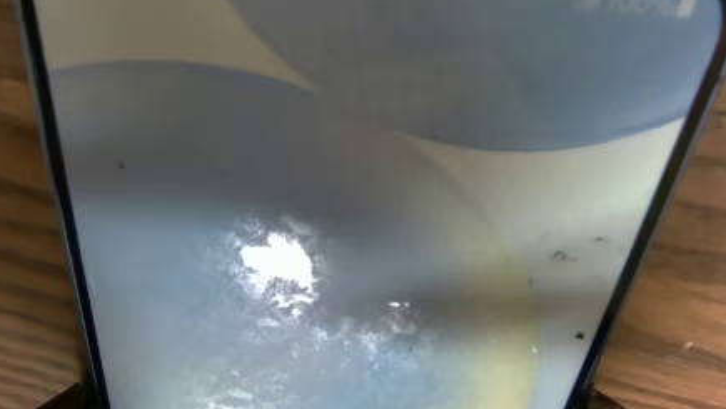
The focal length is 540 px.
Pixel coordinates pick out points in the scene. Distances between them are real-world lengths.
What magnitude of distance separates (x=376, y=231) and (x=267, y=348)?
0.081 ft

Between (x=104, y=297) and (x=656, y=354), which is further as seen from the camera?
(x=656, y=354)

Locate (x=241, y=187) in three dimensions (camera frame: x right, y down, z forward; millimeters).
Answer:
(-14, -2, 63)

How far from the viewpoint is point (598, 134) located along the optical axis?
0.202ft

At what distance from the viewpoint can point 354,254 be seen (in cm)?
6.9

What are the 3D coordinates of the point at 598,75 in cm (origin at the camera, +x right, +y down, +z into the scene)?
(2.5, -1.4, 5.9)

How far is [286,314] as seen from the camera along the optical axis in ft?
0.24

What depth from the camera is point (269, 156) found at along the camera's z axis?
6.1 cm

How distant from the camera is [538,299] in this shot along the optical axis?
0.242 ft

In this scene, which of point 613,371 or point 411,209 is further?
point 613,371

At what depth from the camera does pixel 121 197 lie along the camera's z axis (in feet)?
0.21

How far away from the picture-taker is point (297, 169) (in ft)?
0.20

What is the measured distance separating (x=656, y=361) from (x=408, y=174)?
62 mm

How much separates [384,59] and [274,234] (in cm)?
2.5

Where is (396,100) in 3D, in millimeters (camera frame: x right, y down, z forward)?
(4, -11, 58)

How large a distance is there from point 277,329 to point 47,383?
0.05m

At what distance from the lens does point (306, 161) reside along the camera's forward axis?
0.202ft

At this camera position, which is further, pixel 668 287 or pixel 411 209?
pixel 668 287

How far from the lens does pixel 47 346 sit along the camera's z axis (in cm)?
8.8
